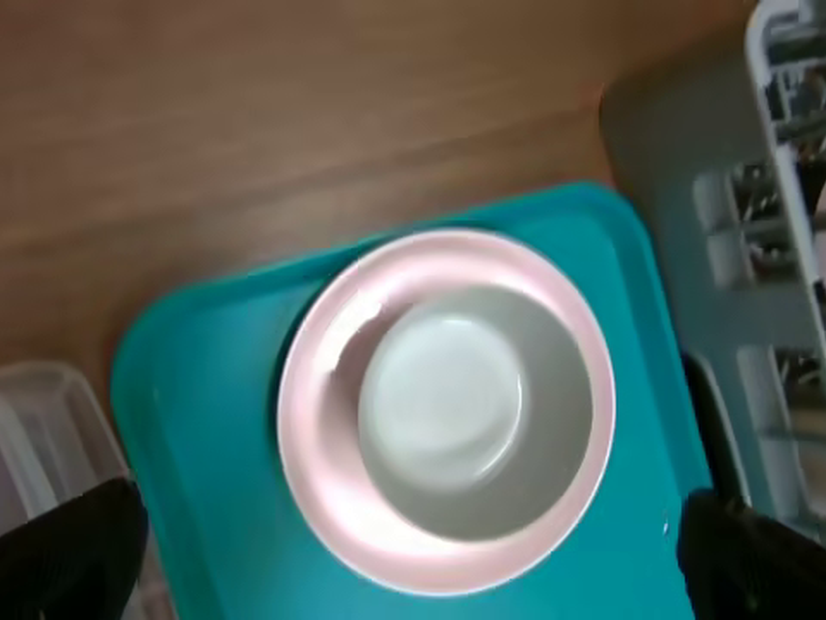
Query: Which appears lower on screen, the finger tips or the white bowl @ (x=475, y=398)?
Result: the finger tips
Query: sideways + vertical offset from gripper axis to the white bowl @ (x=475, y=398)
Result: right 1.4 inches / down 4.3 inches
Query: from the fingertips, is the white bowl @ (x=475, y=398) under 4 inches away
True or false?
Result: false
